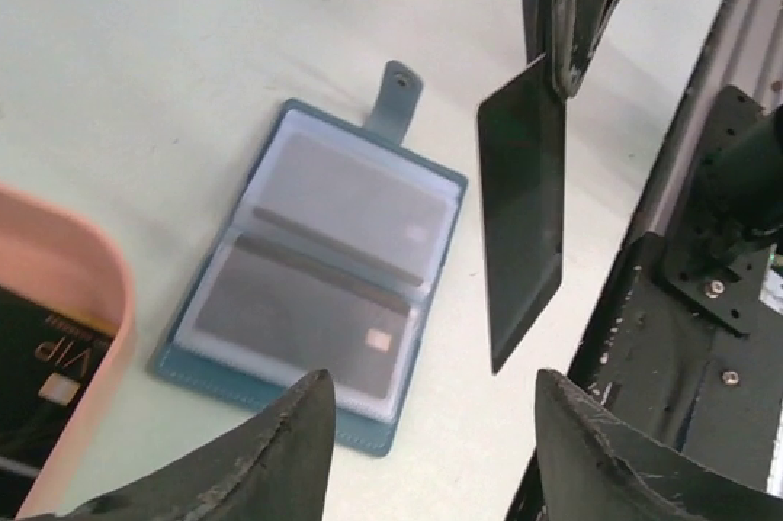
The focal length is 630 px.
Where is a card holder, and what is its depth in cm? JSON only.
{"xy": [315, 283], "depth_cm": 28.2}
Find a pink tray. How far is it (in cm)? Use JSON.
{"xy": [3, 234], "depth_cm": 23.7}
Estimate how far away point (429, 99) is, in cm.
35.9
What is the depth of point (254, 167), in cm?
29.6
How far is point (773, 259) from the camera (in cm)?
41.5
